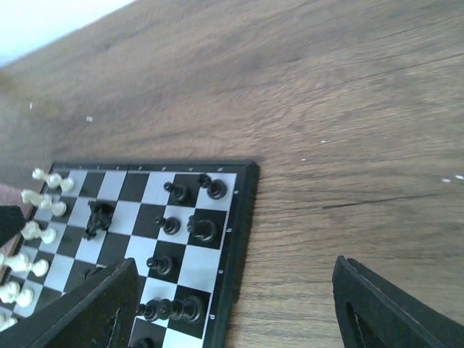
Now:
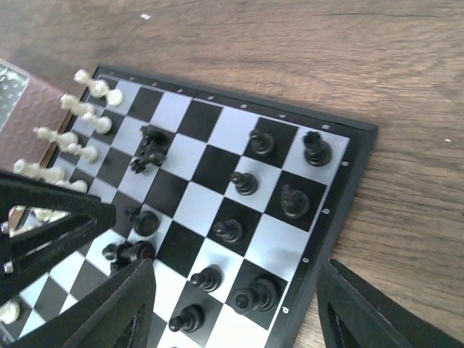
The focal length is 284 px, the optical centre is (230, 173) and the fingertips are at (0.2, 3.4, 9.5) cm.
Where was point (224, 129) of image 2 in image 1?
[152, 189]
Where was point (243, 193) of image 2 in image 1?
[169, 232]
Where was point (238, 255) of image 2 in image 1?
[172, 283]
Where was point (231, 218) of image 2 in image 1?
[164, 255]
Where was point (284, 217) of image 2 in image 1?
[201, 243]
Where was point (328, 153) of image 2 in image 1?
[223, 187]
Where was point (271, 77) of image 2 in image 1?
[184, 144]
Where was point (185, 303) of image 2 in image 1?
[136, 337]
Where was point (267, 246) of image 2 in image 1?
[192, 269]
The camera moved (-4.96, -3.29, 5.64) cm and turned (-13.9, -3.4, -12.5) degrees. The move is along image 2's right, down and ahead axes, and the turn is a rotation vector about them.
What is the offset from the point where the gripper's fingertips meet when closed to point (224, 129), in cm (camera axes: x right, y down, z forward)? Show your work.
Same point in image 1: (152, 189)
Lens distortion: small
Corrected for the turn = (152, 189) rotated by (13.9, 3.4, 12.5) degrees = (174, 105)
Parallax in x = 174 − 224 = -50 px
Pixels from centre = 174 − 230 = -56 px
Depth = (focal length × move right − pixels from centre × move ahead) / parallax = (284 × (-4.96) − (-56) × 5.64) / (-50) = (-1408.64 − (-315.84)) / (-50) = -1092.8 / (-50) = 21.9 cm
Right of the camera = (x − centre x) × depth / focal length = (224 − 230) × 21.9 / 284 = -0.5 cm
Down from the camera = (y − centre y) × depth / focal length = (129 − 173) × 21.9 / 284 = -3.4 cm
Offset = (right, down, depth) − fingertips = (-0.5, -3.4, 21.9) − (0.2, 3.4, 9.5) = (-0.7, -6.8, 12.4) cm
Between the fingers? no
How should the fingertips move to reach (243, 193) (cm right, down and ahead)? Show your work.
Same point in image 1: (169, 232)
Lens distortion: small
Corrected for the turn = (169, 232) rotated by (13.9, 3.4, 12.5) degrees = (184, 150)
Parallax in x = 184 − 243 = -59 px
Pixels from centre = 184 − 230 = -46 px
Depth = (focal length × move right − pixels from centre × move ahead) / parallax = (284 × (-4.96) − (-46) × 5.64) / (-59) = (-1408.64 − (-259.44)) / (-59) = -1149.2 / (-59) = 19.5 cm
Right of the camera = (x − centre x) × depth / focal length = (243 − 230) × 19.5 / 284 = 0.9 cm
Down from the camera = (y − centre y) × depth / focal length = (193 − 173) × 19.5 / 284 = 1.4 cm
Offset = (right, down, depth) − fingertips = (0.9, 1.4, 19.5) − (0.2, 3.4, 9.5) = (0.7, -2.0, 10.0) cm
Between the fingers? no
